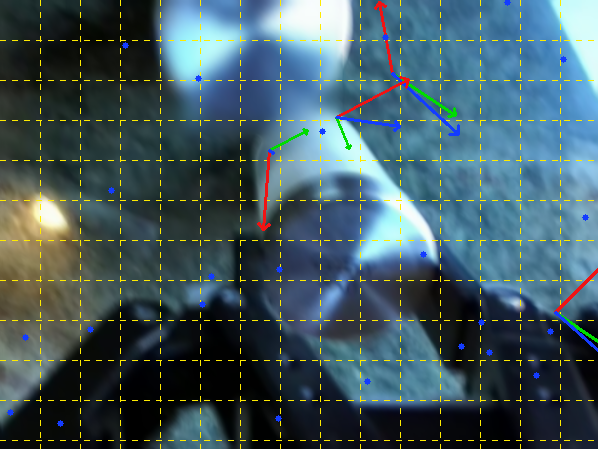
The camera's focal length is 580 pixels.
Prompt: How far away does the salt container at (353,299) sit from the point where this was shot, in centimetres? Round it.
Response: about 15cm

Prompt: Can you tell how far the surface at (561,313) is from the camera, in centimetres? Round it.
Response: about 28cm

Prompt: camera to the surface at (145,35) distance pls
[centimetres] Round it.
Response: about 21cm

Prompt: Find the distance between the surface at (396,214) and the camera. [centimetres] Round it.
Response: about 15cm

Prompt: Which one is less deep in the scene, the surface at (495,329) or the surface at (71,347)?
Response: the surface at (495,329)

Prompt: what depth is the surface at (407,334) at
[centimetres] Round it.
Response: about 28cm

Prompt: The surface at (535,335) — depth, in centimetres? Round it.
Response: about 11cm

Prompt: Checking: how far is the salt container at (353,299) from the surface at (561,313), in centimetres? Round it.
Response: about 17cm

